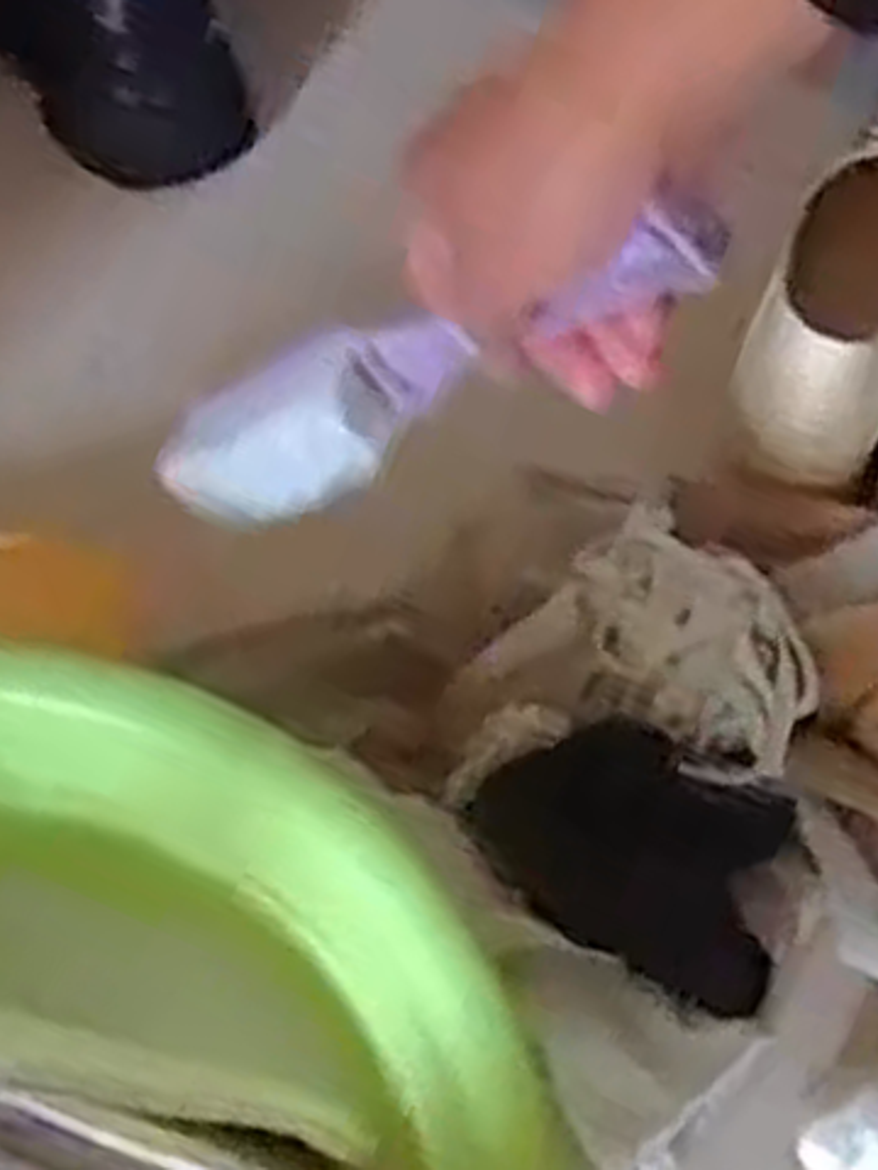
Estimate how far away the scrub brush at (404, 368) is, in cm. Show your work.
Opposite edges: (177, 501), (702, 203)
Actual size across the line of sight ≈ 17.5 cm
Apparent size = sqrt((702 - 177)^2 + (501 - 203)^2) = 604 px
Focal length ≈ 1870 px
Distance from the camera = focal length * actual size / apparent size = 1870 * 17.5 / 604 = 54.2 cm
